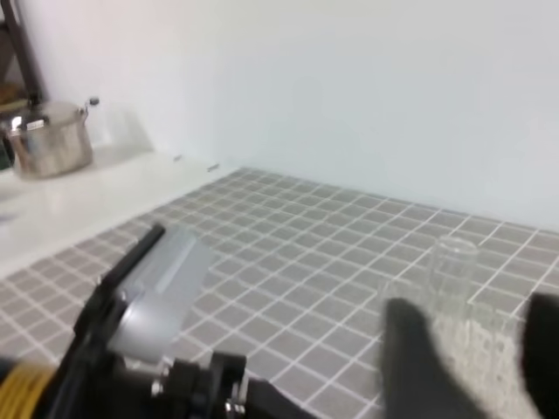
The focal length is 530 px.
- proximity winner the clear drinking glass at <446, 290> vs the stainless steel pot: The clear drinking glass
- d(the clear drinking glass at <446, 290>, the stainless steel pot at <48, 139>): 93 cm
